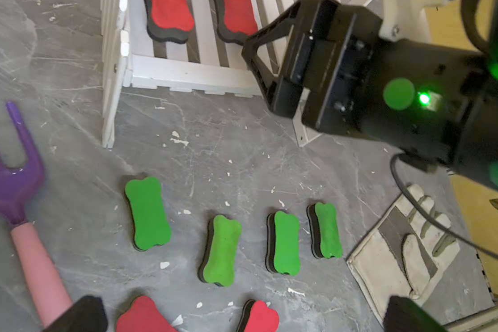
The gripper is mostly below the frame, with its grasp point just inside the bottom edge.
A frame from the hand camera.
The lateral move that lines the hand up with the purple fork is 22.4 centimetres left.
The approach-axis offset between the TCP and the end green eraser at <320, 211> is 27.9 centimetres.
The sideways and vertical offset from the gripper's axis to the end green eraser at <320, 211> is 11.4 centimetres right and 18.4 centimetres down.
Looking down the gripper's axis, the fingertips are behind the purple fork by 16.8 centimetres.
